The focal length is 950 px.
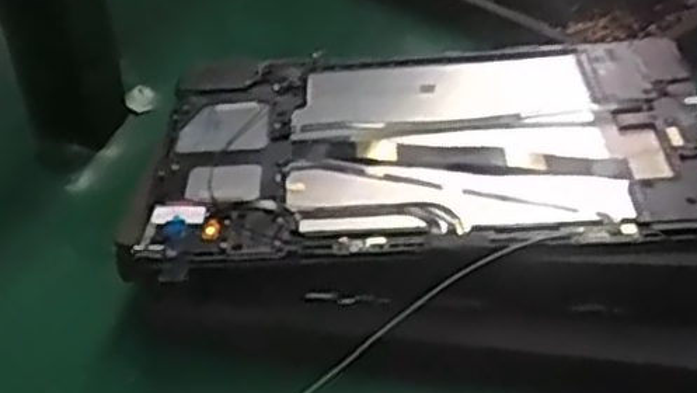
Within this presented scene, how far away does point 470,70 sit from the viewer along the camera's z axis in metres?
0.470

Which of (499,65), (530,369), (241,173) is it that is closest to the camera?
(530,369)

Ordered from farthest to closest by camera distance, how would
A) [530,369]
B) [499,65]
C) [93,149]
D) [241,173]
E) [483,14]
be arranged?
[483,14] → [93,149] → [499,65] → [241,173] → [530,369]

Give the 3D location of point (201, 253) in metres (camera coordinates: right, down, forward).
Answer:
(-0.059, 0.023, 0.374)

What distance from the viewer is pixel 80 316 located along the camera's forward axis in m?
0.416

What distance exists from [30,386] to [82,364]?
0.077 ft

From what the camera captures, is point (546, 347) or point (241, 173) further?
point (241, 173)

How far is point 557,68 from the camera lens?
1.549ft

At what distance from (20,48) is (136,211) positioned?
142 mm

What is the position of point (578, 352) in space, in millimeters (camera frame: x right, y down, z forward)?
(87, 60, 371)

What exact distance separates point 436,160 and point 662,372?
0.407ft

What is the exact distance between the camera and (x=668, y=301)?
37.6 centimetres

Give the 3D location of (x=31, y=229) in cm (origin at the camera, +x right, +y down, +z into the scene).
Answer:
(-16.5, 1.7, 48.4)

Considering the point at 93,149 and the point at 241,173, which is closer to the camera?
the point at 241,173

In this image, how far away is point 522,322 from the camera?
38.5cm

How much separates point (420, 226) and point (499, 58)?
0.464 feet

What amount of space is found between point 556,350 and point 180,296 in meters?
0.154

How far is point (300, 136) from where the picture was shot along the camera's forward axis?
43.6 cm

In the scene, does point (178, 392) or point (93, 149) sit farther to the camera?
point (93, 149)

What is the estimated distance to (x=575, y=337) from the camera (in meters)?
0.378

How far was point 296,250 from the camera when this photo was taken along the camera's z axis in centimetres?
37.3

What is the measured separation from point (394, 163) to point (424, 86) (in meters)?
0.059

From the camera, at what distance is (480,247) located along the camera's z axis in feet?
1.216
